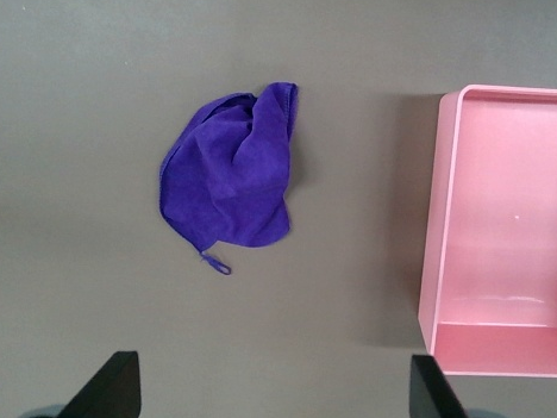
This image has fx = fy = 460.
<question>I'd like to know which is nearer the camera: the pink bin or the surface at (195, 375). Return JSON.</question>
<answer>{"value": "pink bin"}</answer>
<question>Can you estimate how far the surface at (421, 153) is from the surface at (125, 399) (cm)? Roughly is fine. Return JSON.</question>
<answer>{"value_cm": 48}</answer>
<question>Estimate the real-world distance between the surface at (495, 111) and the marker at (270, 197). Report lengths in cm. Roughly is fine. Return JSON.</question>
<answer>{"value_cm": null}</answer>
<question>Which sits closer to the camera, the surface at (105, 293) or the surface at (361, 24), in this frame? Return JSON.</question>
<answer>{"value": "surface at (361, 24)"}</answer>
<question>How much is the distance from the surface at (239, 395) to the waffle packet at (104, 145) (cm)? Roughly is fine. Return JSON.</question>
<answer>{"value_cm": null}</answer>
